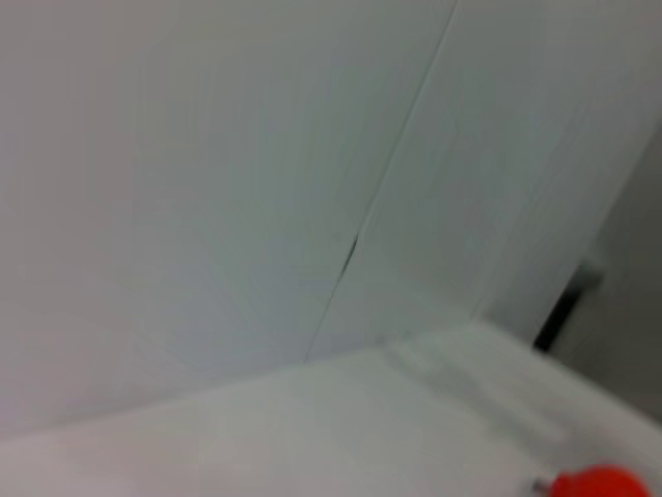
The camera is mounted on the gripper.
Relative to the camera, the pale wall @ [207, 186] sits at a depth of 17.6 in.
The z-distance from the camera to the point at [184, 285] is 18.9 in.
Judging by eye, the point at [319, 16] is 17.3 in from the camera.
The additional distance from the camera to the point at [232, 386], beyond the point at [187, 251], is 4.3 in.
The point at [187, 251] and the pale wall @ [207, 186] sit about 2.0 in from each other.
